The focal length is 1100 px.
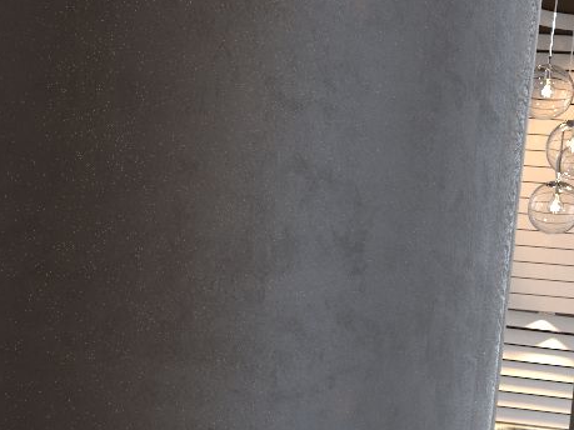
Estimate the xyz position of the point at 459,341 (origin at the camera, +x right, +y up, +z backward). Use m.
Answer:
(0.08, -0.06, -0.51)

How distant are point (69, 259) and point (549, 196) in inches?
128

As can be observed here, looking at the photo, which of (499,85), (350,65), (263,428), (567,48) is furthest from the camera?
(567,48)

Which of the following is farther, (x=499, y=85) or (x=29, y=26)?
(x=499, y=85)

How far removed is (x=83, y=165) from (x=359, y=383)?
0.48ft

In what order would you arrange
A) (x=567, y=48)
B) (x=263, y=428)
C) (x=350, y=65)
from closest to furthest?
(x=263, y=428)
(x=350, y=65)
(x=567, y=48)

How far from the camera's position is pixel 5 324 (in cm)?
44

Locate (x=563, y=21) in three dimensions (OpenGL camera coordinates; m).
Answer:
(3.00, 2.05, -12.81)

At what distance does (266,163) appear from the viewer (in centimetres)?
46

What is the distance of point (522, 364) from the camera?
13.0 meters

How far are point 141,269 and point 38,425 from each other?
8 cm

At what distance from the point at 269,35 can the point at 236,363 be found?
0.44 ft

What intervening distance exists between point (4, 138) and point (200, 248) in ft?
0.31

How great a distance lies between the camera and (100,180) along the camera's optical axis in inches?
17.7

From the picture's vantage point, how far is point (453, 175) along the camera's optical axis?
51 cm

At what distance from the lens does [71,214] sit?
0.45 meters

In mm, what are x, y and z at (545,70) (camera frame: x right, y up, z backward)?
(796, 433, -3595)

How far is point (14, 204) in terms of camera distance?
0.45 metres

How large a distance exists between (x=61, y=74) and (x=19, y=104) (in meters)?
0.02

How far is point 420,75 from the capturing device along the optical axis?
498 millimetres

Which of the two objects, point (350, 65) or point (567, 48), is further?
point (567, 48)

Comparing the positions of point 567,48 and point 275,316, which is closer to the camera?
point 275,316

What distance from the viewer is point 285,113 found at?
1.53 ft
